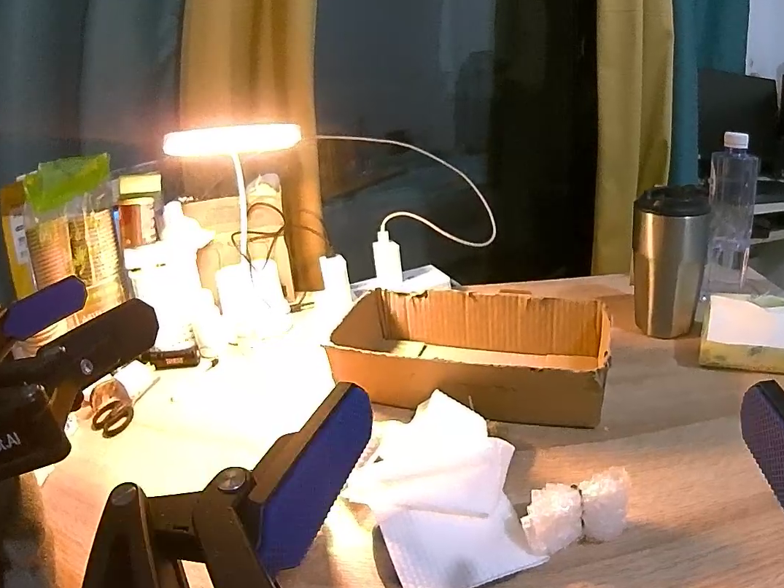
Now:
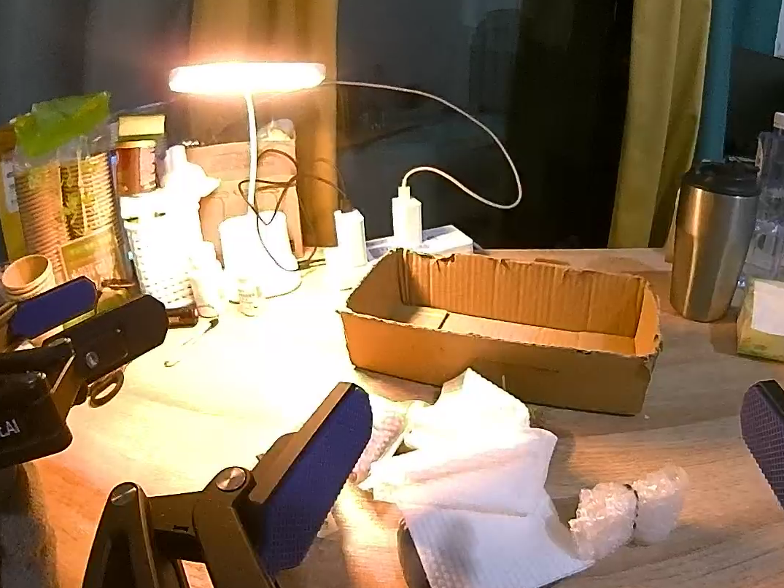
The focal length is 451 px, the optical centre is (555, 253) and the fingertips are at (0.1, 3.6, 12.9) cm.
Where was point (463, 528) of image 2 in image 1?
[428, 527]
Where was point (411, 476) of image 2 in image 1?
[382, 481]
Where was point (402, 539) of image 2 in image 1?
[375, 536]
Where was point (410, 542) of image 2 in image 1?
[381, 538]
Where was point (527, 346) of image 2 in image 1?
[485, 367]
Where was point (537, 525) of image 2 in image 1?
[496, 525]
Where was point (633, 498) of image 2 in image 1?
[577, 497]
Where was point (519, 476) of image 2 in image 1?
[478, 481]
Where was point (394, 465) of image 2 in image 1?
[367, 472]
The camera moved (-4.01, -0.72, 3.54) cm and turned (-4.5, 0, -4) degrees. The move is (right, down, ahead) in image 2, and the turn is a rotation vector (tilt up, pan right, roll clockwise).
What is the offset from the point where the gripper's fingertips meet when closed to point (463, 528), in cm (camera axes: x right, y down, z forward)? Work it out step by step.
Match in image 1: (428, 527)
Lens distortion: too large to triangulate
Depth by eye ~ 21.5 cm
Right of the camera ~ -5.1 cm
Down from the camera ~ 15.5 cm
Offset = (right, down, depth) - fingertips = (-5.1, 15.5, 21.5) - (0.1, 3.6, 12.9) = (-5.2, 11.9, 8.6) cm
If I closed now, would that point be between the fingertips? no
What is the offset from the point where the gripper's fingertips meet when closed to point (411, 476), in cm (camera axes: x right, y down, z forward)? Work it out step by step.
Match in image 1: (382, 481)
Lens distortion: too large to triangulate
Depth by eye ~ 21.6 cm
Right of the camera ~ -7.9 cm
Down from the camera ~ 12.3 cm
Offset = (right, down, depth) - fingertips = (-7.9, 12.3, 21.6) - (0.1, 3.6, 12.9) = (-8.0, 8.7, 8.7) cm
If I closed now, would that point be between the fingertips? no
